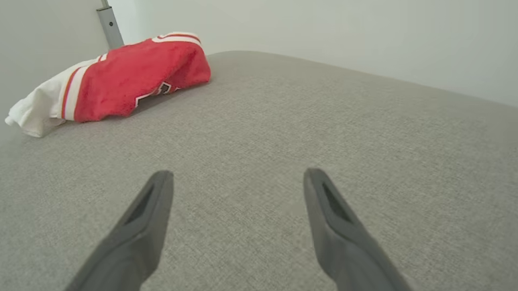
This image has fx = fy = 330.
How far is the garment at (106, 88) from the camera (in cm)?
35.6
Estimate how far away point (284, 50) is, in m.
0.66
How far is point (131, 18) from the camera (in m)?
1.00
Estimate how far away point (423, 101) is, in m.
0.30
